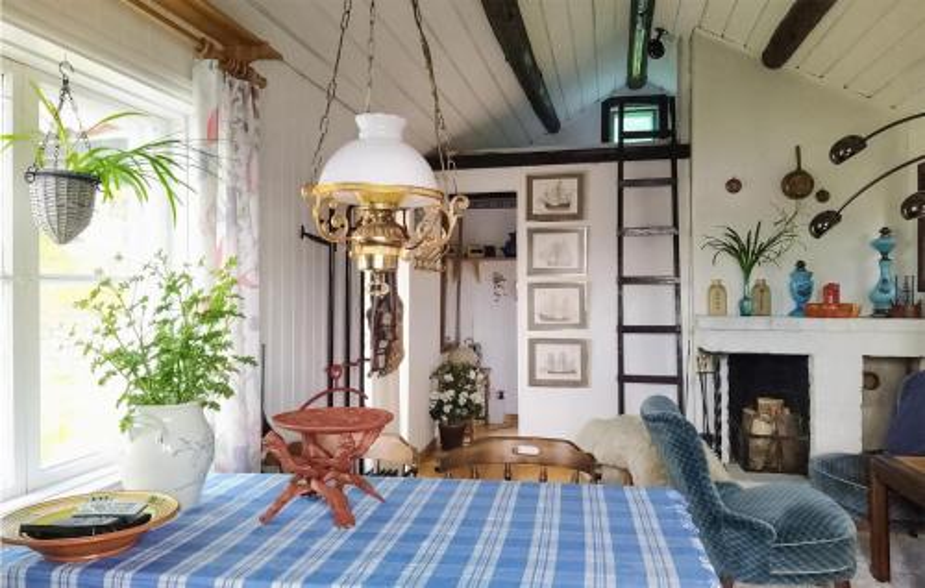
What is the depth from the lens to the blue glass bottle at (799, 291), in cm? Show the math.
Edge pixels: (801, 259), (801, 316)
Real span parallel to the image plane ≈ 36.6 cm
Span in pixels = 316 − 259 = 57 px
Focal length ≈ 630 px
Depth = focal length × real span ÷ span in pixels = 630 × 36.6 ÷ 57 = 404.5 cm
